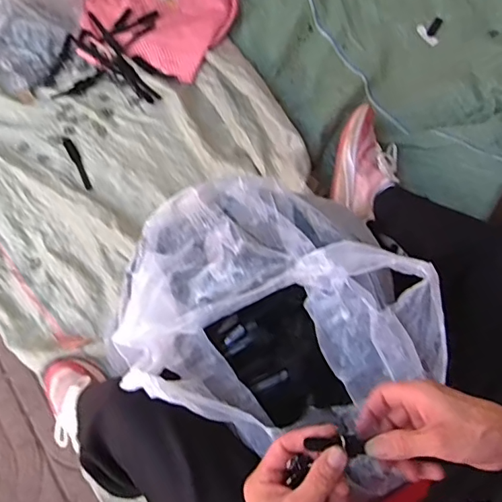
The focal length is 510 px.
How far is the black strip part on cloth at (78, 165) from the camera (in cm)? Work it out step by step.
Edge pixels: (65, 137), (92, 189)
Physical span ≈ 11.8 cm
Span in the image = √((92 - 65)² + (189 - 137)²) = 59 px
Distance = focal length × physical span / span in the image = 510 × 11.8 / 59 = 102.0 cm
